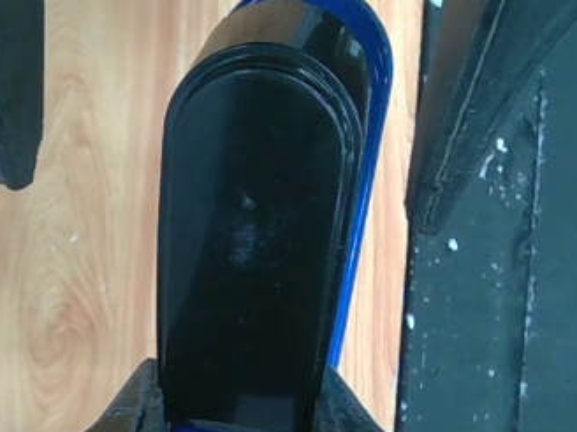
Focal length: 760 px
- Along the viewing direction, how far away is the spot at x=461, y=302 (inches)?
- 15.2 inches.
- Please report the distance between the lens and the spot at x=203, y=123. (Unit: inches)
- Somewhere near 3.9 inches.
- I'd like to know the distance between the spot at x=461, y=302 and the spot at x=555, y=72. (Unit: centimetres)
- About 12.7 centimetres apart.
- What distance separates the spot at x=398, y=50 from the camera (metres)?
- The depth is 0.387 metres.
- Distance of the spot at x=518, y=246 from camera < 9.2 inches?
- no
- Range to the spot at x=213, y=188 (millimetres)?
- 102 millimetres or so.
